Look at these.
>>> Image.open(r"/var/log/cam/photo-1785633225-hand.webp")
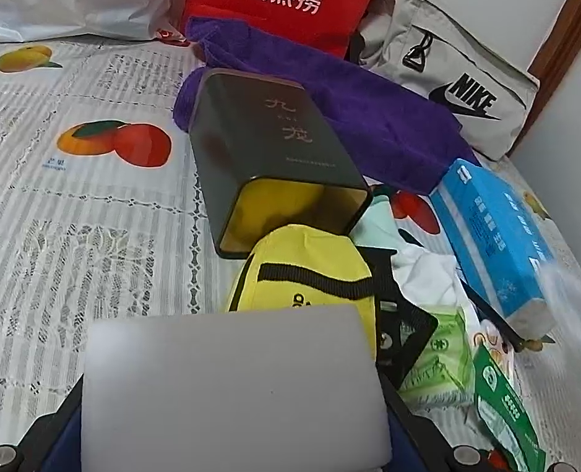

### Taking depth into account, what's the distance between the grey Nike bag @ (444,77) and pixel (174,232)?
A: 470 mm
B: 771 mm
A: 470 mm

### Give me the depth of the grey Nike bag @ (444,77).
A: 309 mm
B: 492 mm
B: 492 mm

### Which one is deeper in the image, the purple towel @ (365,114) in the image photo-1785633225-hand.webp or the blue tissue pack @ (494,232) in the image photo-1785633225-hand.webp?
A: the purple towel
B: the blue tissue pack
A: the purple towel

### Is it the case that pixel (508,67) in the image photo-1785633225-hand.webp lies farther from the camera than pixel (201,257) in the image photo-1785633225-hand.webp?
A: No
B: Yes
B: Yes

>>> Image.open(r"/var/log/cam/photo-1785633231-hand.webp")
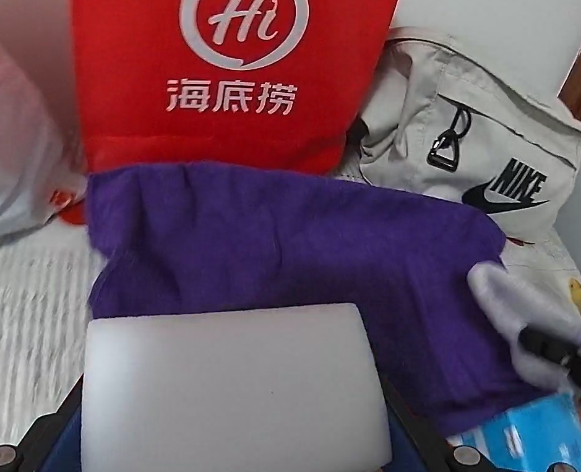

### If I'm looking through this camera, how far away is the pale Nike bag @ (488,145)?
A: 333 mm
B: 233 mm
A: 333 mm

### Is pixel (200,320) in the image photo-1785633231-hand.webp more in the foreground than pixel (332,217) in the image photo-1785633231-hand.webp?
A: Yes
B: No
A: Yes

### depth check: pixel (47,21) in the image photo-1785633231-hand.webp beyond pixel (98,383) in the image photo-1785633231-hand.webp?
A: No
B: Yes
B: Yes

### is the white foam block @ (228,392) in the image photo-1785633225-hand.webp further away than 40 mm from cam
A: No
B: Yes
B: Yes

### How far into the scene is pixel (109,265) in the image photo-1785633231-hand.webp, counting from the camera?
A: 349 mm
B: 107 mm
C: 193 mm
C: 193 mm

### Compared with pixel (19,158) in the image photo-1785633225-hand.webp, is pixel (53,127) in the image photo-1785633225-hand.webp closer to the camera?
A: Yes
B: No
B: No

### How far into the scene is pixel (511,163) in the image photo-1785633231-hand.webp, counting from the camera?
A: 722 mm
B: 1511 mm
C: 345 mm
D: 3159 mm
C: 345 mm

